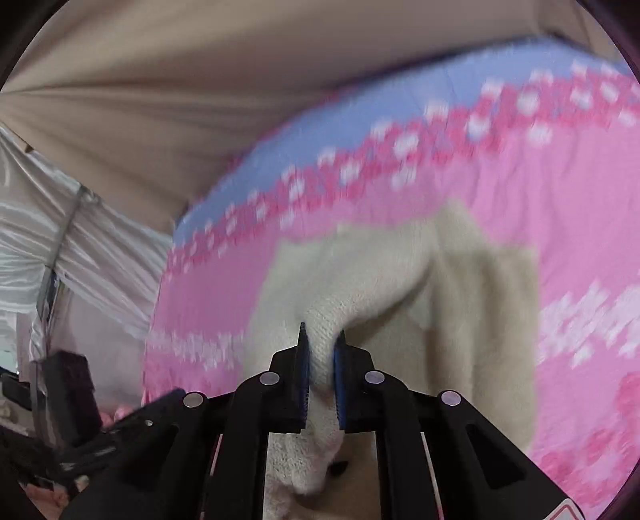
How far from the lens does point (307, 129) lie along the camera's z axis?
0.484 meters

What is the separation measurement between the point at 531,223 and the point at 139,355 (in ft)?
3.412

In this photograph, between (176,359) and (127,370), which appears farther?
(127,370)

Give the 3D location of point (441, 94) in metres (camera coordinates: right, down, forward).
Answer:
(0.181, -0.266, 0.280)

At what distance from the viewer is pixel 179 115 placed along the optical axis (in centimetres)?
47.7

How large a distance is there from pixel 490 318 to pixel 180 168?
864 mm

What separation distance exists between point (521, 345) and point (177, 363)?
592 millimetres

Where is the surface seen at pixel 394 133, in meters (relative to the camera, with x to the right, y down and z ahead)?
(0.106, -0.197, 0.316)

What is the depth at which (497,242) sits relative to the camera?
0.186m

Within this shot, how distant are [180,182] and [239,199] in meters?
0.369

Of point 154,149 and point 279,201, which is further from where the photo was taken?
point 154,149

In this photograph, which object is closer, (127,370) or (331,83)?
(331,83)

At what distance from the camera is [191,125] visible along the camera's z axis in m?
0.527

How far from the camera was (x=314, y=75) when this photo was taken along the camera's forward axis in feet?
1.324

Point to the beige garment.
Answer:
(392, 280)

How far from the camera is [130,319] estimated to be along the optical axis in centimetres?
65.7

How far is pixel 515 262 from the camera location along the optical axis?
162 millimetres

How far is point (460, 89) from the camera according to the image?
25.9 centimetres
